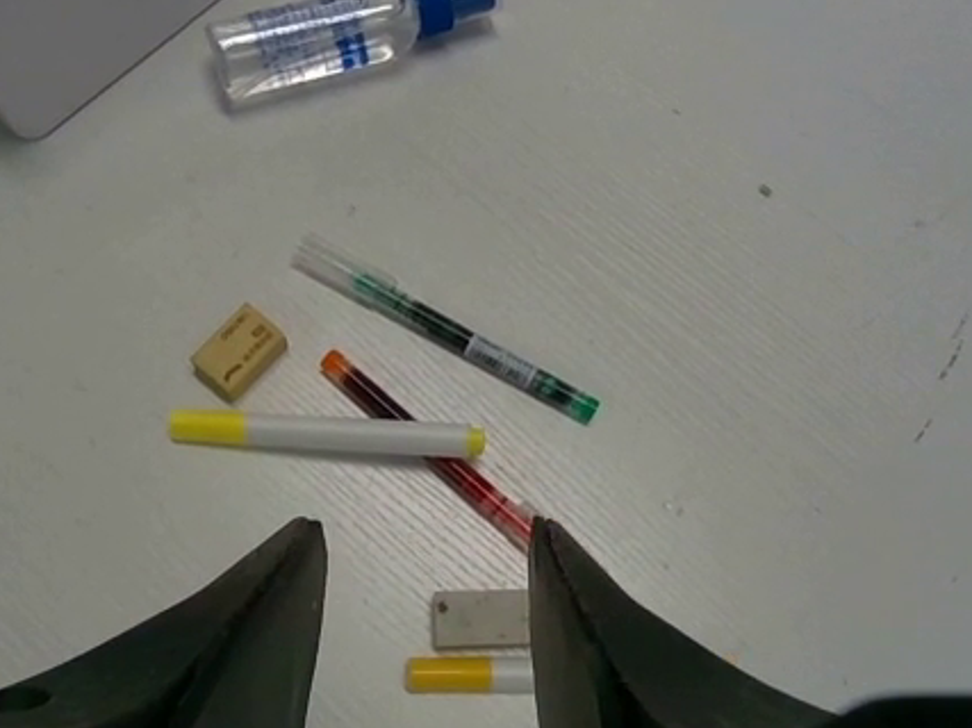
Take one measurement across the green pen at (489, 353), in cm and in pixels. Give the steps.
Physical size ≈ 13.9 cm
Endpoints: (300, 249), (595, 411)
Size in pixels = √((595 − 300)² + (411 − 249)²) = 337 px
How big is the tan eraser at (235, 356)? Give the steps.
Physical size ≈ 3.4 cm
Endpoints: (209, 383), (270, 322)
Size in pixels = √((270 − 209)² + (383 − 322)²) = 86 px
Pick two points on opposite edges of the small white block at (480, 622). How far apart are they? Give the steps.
Physical size ≈ 2.0 cm
Endpoints: (479, 593), (481, 647)
Size in pixels = √((481 − 479)² + (647 − 593)²) = 54 px
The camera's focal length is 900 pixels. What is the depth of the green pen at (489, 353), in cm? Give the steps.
Distance = focal length × physical size ÷ size in pixels = 900 × 13.9 ÷ 337 = 37.1 cm
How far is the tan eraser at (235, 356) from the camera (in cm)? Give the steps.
Distance = focal length × physical size ÷ size in pixels = 900 × 3.4 ÷ 86 = 35.6 cm
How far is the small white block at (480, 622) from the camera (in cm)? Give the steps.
Distance = focal length × physical size ÷ size in pixels = 900 × 2.0 ÷ 54 = 33.3 cm
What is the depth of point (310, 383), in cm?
36.3
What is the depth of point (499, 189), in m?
0.395
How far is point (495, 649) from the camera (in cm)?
33.9
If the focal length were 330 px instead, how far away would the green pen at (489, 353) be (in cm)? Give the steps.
Distance = focal length × physical size ÷ size in pixels = 330 × 13.9 ÷ 337 = 13.6 cm
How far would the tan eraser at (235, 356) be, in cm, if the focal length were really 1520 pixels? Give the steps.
Distance = focal length × physical size ÷ size in pixels = 1520 × 3.4 ÷ 86 = 60.1 cm
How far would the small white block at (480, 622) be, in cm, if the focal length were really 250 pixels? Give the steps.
Distance = focal length × physical size ÷ size in pixels = 250 × 2.0 ÷ 54 = 9.3 cm
